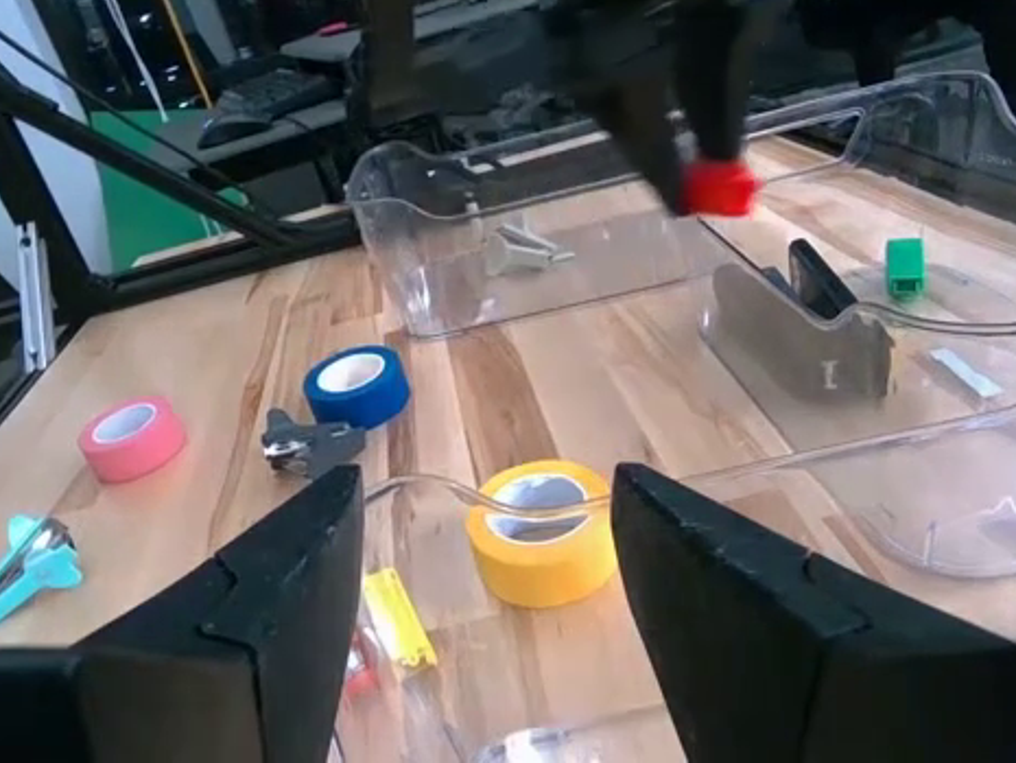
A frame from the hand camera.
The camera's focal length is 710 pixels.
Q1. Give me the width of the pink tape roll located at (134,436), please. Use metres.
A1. Around 0.06 metres.

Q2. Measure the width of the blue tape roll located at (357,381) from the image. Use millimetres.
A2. Around 59 millimetres.

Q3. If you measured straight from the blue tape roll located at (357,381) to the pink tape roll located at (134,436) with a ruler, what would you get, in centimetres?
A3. Around 14 centimetres.

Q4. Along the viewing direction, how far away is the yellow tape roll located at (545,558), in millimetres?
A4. Around 267 millimetres.

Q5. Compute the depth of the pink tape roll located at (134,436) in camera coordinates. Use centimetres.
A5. Around 43 centimetres.

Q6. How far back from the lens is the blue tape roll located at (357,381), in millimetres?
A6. Around 442 millimetres.

